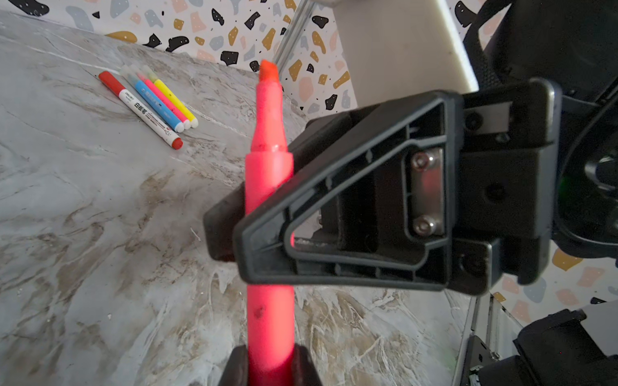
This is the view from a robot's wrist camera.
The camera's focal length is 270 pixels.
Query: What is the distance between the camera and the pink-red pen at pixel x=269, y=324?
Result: 8.2 cm
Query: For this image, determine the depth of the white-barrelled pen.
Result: 35.0 cm
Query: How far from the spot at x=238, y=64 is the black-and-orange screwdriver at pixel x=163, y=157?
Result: This photo doesn't show any black-and-orange screwdriver.
